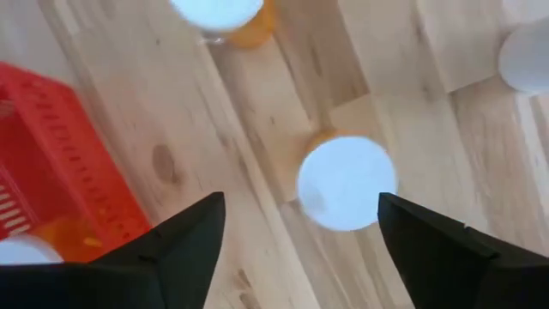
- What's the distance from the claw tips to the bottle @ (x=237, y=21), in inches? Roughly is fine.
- ~3 inches
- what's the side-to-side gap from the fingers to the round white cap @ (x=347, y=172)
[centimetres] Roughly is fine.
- 2 centimetres right
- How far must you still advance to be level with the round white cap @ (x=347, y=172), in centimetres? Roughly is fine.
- ~2 centimetres
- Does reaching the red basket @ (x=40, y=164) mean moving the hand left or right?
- Left
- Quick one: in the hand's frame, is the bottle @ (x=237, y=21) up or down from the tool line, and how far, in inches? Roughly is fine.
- 3 inches up
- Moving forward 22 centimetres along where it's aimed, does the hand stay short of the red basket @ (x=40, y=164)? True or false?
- False
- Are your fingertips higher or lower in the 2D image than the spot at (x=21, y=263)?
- Higher
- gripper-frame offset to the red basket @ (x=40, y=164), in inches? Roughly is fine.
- 8 inches left, 1 inch down and 4 inches forward
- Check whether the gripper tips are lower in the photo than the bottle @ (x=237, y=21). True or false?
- True
